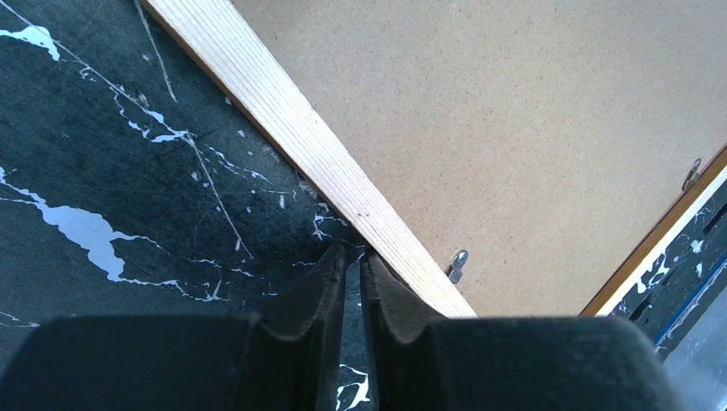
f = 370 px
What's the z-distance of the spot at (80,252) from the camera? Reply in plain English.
That's 107 millimetres.

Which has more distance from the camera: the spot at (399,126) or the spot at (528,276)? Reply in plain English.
I think the spot at (528,276).

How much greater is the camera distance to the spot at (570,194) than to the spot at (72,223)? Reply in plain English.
Estimated 90 millimetres.

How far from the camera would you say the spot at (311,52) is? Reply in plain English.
Roughly 109 millimetres.

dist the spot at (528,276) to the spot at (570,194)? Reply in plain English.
Roughly 49 millimetres in a straight line.

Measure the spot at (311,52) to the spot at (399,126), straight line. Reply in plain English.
approx 40 millimetres

